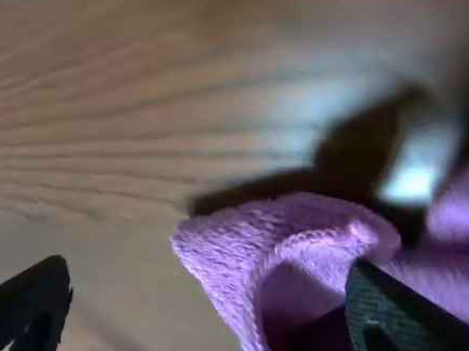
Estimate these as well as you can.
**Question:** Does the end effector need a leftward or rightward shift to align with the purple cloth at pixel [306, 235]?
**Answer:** right

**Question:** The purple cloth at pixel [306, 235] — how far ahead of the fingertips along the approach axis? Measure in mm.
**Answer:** 16

